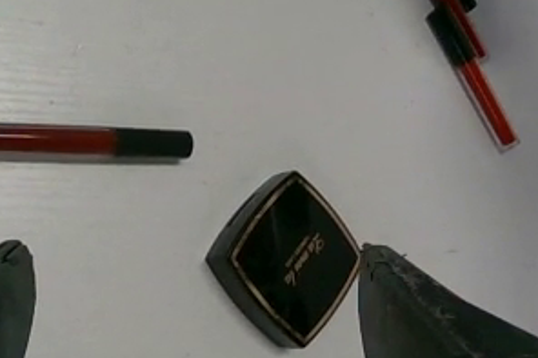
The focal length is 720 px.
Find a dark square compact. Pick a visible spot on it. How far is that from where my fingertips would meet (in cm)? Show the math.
Where the fingertips would meet: at (193, 259), depth ≈ 14.9 cm
Dark square compact: at (284, 258), depth ≈ 33.5 cm
Forward = object depth - fingertip depth = 33.5 - 14.9 = 18.6 cm
Right of the fingertips ≈ 3.6 cm
Down from the fingertips ≈ 2.0 cm
Distance = sqrt(forward^2 + right^2 + down^2) = sqrt(18.6^2 + 3.6^2 + 2.0^2) = 19.1 cm
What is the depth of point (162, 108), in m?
0.332
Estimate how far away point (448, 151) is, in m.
0.439
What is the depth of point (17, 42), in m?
0.299
